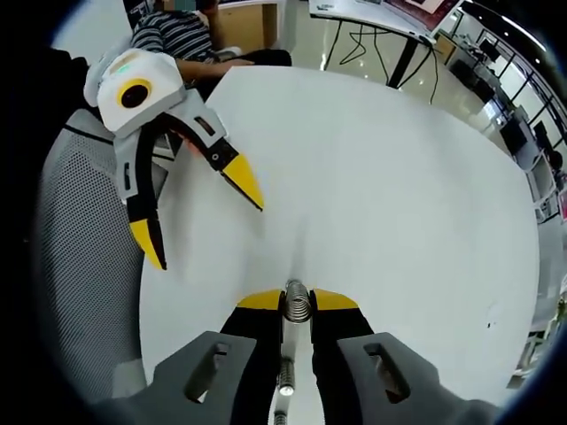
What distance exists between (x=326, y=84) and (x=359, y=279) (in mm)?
321

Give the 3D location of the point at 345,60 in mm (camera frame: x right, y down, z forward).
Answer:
(556, -1513, 1405)

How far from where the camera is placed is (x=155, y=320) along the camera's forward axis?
0.15 meters

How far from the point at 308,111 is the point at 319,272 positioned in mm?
227

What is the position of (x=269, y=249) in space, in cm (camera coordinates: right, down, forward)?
(-2.1, 4.1, 19.0)

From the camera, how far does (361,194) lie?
0.698ft

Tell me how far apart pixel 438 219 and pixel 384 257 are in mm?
114

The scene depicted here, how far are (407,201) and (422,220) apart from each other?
0.110ft

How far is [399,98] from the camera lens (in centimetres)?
28.7

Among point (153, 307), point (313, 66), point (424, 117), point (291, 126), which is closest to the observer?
point (153, 307)

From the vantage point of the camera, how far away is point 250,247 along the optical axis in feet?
0.62

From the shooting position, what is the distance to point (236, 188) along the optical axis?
14.6 centimetres

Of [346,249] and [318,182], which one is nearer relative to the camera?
[346,249]

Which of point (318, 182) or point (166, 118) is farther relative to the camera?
point (318, 182)

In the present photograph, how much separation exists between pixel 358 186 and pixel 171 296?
10.18 inches

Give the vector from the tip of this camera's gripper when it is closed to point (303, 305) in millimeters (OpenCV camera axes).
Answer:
(4, -6, -26)

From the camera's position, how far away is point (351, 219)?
0.20 metres

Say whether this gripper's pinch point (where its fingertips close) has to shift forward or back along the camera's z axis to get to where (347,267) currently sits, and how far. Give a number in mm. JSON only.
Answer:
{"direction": "forward", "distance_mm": 59}

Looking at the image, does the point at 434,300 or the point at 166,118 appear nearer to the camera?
the point at 166,118

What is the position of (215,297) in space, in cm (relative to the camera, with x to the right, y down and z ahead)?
(-7.8, 9.2, 17.1)

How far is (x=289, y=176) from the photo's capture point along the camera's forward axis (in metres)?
0.22

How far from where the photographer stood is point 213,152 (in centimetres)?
13.9

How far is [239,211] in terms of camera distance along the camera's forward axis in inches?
8.00

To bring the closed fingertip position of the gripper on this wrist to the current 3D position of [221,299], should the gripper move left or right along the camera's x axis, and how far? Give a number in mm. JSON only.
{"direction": "left", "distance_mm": 76}

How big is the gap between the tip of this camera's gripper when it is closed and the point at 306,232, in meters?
0.08

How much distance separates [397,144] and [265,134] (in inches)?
7.81

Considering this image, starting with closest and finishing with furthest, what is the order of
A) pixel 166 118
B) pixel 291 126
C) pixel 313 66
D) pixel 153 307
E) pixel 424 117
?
pixel 166 118 → pixel 153 307 → pixel 291 126 → pixel 424 117 → pixel 313 66
